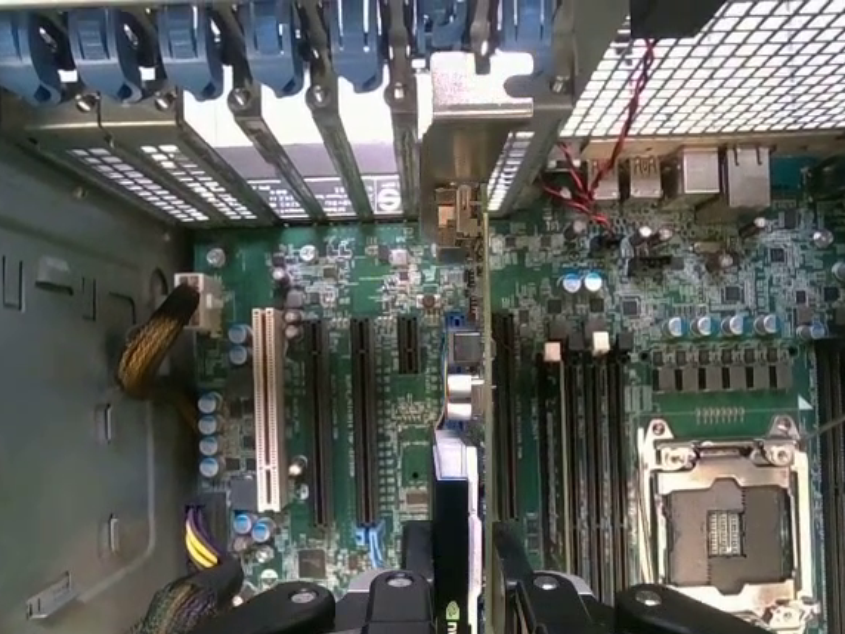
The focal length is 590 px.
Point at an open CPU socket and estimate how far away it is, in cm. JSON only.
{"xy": [721, 523], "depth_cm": 25.3}
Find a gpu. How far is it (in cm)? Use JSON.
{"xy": [455, 473], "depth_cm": 14.6}
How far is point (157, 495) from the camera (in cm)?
23.1
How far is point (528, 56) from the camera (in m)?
0.138
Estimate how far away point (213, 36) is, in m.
0.138
